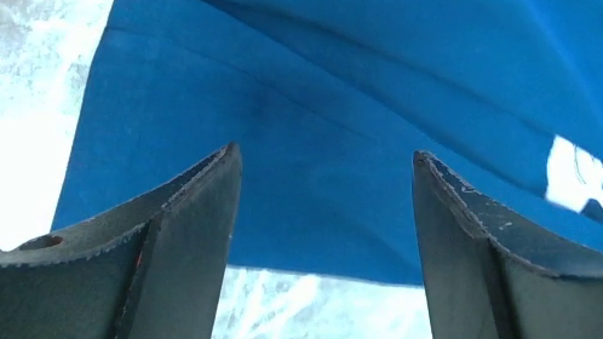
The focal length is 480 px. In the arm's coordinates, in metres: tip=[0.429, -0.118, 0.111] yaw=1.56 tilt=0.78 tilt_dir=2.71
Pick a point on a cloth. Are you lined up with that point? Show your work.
Cloth: pixel (323, 52)
Going straight down, the gripper lands at: (263, 105)
Offset right in the picture ≈ 0.031 m
Offset up in the picture ≈ 0.025 m
Picture right, in the arm's axes = (cos(yaw), sin(yaw)) = (cos(1.56), sin(1.56)) = (0.011, 1.000)
Picture up, in the arm's axes = (-sin(yaw), cos(yaw)) = (-1.000, 0.011)
Move = offset right × picture right + offset up × picture up = 0.031 × (0.011, 1.000) + 0.025 × (-1.000, 0.011) = (-0.025, 0.031) m
Goal = tip + move = (0.429, -0.118) + (-0.025, 0.031) = (0.404, -0.087) m
Length of the move = √((-0.025)² + 0.031²) = 0.040 m
Lined up (within 0.02 m)? 0.040 ≥ 0.02, so no
